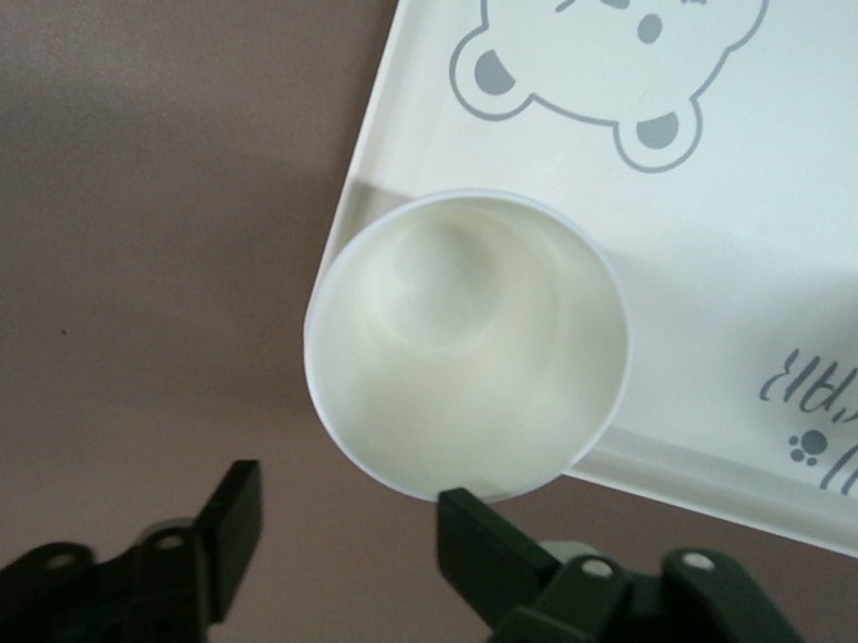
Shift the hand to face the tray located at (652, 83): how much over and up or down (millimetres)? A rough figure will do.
Correction is 104mm to the right and 133mm up.
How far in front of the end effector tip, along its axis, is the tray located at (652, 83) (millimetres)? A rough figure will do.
Around 50mm forward.
